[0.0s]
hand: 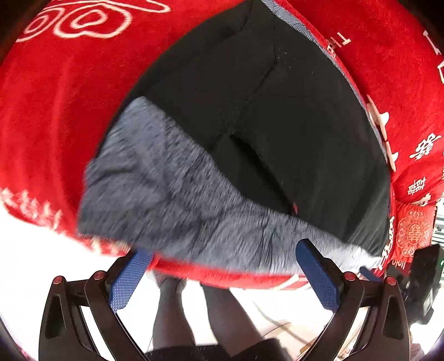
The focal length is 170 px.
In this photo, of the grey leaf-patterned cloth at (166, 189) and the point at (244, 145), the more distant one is the point at (244, 145).
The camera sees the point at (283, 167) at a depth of 13.3cm.
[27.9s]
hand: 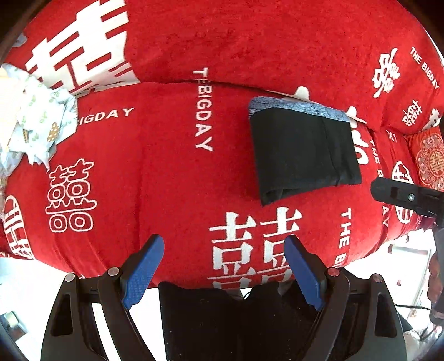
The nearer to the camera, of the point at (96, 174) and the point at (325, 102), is the point at (96, 174).
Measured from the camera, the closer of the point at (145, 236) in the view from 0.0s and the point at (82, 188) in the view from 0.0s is the point at (145, 236) in the view from 0.0s.
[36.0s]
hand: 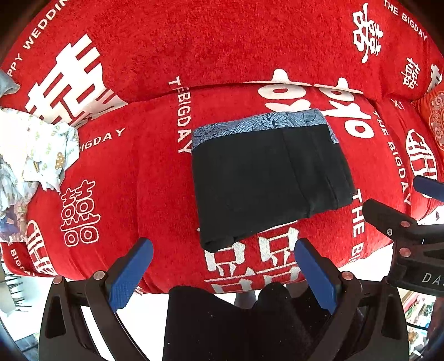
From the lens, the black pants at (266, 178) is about 26.5cm away.
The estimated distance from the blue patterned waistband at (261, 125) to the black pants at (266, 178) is 9.5cm.
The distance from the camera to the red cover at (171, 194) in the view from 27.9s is 34.1cm.
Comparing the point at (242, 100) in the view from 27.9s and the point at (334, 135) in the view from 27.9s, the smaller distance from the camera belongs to the point at (334, 135) in the view from 27.9s.
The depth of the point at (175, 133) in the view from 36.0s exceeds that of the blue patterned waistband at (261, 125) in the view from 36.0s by 10.0cm.
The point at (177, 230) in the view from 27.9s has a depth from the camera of 32.9cm.
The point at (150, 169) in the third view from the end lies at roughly 7.0cm from the camera.
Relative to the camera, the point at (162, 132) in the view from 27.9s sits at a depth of 36.6cm.
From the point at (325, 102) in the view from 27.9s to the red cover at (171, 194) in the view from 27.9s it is 47.5cm.
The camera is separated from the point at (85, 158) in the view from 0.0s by 8.5cm.
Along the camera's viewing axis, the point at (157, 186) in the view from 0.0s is 7.2cm out.
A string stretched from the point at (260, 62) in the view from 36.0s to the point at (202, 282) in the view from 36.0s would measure 51.7cm.
